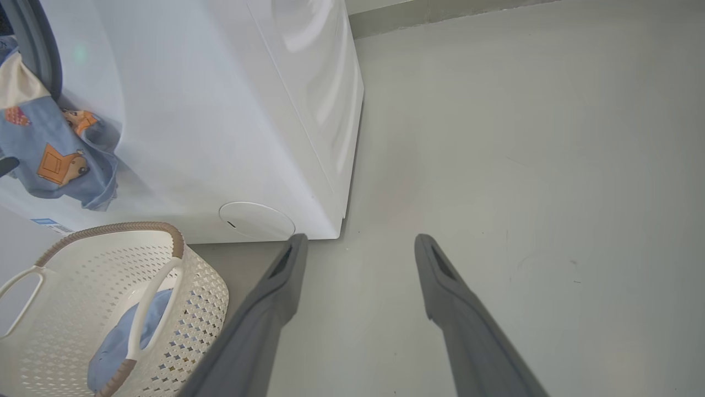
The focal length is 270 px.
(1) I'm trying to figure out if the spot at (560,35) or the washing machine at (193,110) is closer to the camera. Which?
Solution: The washing machine at (193,110) is the nearer one.
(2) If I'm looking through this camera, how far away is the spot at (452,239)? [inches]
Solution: It's 14.9 inches away.
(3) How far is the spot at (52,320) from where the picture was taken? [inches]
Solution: Depth: 15.0 inches.
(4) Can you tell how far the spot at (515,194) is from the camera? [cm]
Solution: Looks like 39.7 centimetres.
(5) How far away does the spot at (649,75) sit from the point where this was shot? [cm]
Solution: Maybe 46.4 centimetres.
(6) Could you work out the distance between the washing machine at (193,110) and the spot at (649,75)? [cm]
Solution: Close to 74.3 centimetres.
